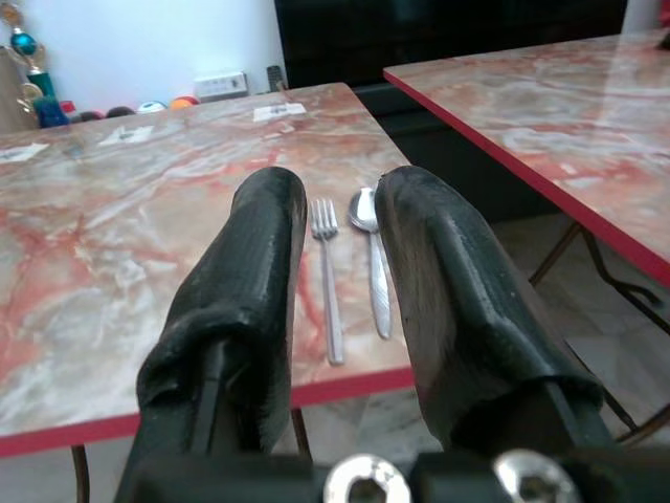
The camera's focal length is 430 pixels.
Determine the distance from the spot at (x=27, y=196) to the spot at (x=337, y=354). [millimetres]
About 556 mm.
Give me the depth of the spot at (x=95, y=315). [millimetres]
About 326 mm.
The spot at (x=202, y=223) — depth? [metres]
About 0.442 m.
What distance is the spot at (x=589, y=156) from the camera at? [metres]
About 0.444 m.
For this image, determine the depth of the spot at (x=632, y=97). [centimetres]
About 59.8 cm.
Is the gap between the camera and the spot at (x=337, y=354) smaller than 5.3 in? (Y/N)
N.
